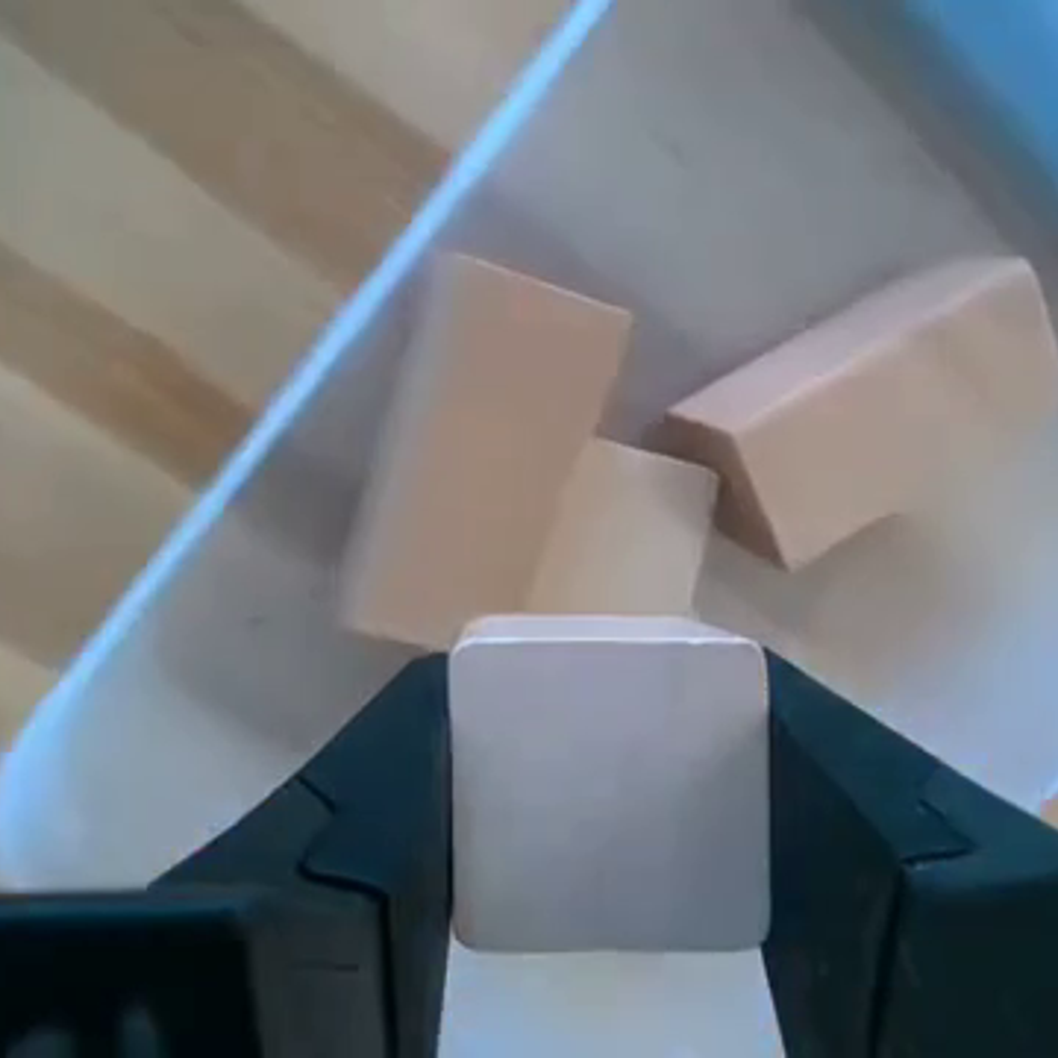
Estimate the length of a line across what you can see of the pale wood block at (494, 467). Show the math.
Physical span ≈ 2.9 cm
Endpoints: (384, 435), (562, 488)
Span in the image = √((562 − 384)² + (488 − 435)²) = 186 px
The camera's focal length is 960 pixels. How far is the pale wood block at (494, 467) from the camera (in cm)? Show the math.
Depth = focal length × physical span ÷ span in the image = 960 × 2.9 ÷ 186 = 15.0 cm
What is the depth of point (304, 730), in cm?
18.9
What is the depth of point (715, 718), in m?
0.086
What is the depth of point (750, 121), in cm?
17.4
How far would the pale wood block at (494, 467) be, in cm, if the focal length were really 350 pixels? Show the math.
Depth = focal length × physical span ÷ span in the image = 350 × 2.9 ÷ 186 = 5.5 cm
